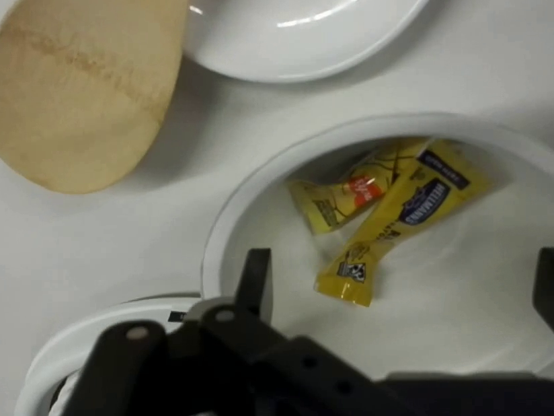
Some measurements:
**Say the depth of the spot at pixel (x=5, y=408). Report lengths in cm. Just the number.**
35.3

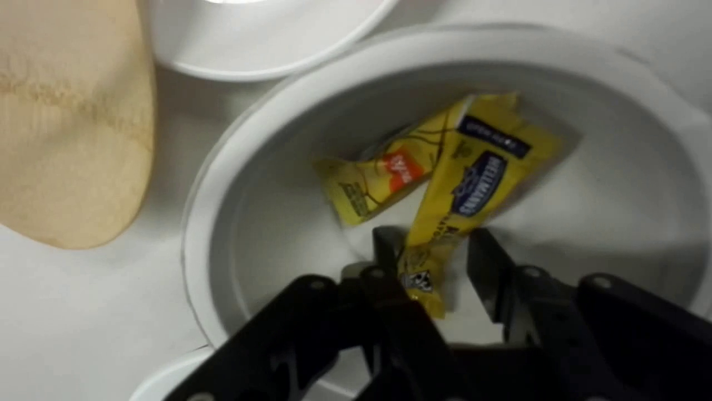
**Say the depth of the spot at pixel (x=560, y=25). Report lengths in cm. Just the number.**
13.1

